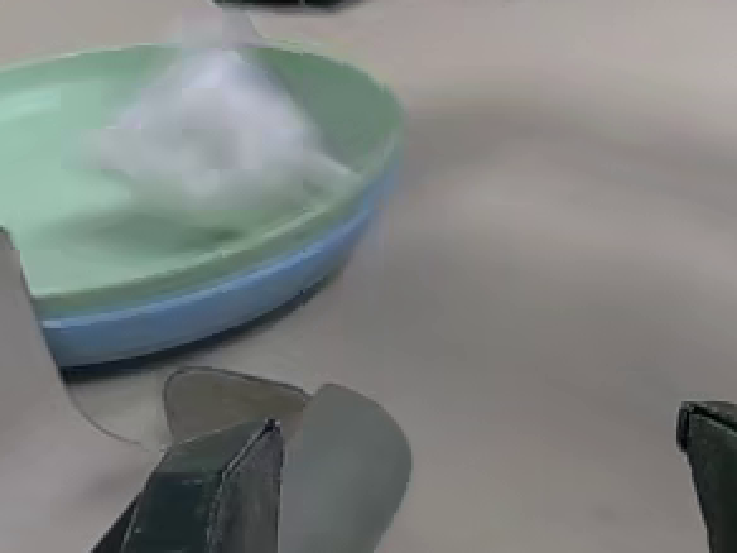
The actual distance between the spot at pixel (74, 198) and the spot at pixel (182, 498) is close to 10.4 inches.
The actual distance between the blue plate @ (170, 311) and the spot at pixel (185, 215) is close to 2.3 inches.
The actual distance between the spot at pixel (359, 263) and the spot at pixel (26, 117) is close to 6.4 inches.
